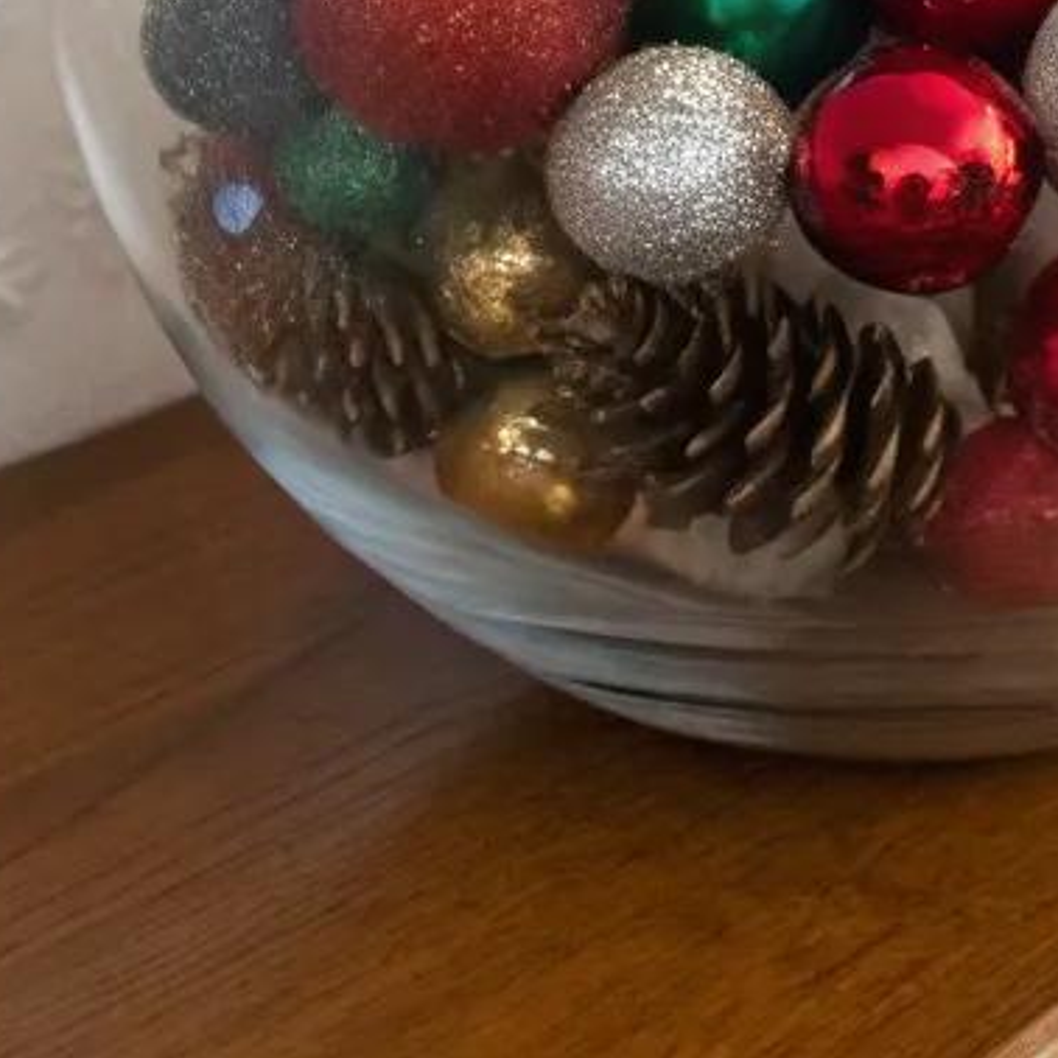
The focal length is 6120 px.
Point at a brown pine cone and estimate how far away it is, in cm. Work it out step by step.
Position in the image: (757, 410)
Endpoints: (552, 337), (941, 482)
Size in the image = √((941 - 552)² + (482 - 337)²) = 415 px
Actual size ≈ 6.9 cm
Distance = focal length · actual size / size in the image = 6120 · 6.9 / 415 = 101.8 cm
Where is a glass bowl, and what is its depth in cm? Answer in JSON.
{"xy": [877, 51], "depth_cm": 102.0}
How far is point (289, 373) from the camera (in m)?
1.042
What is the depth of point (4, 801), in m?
1.088
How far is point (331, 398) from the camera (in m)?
1.038
